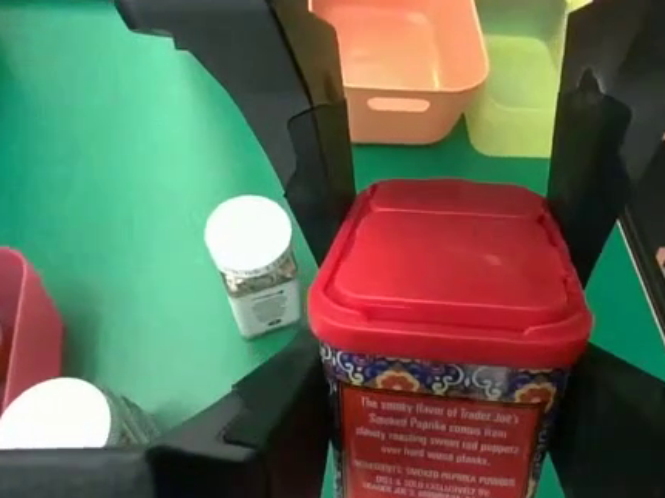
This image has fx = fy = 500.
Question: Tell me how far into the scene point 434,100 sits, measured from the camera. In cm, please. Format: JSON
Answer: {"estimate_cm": 38.1}

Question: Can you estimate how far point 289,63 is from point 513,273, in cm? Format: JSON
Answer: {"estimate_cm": 5.5}

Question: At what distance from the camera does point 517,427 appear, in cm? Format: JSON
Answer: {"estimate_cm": 7.8}

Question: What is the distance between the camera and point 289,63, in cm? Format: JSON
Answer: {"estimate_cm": 9.4}

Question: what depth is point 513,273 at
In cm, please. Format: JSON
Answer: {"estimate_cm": 8.3}

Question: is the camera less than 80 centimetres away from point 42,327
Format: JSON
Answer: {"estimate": true}

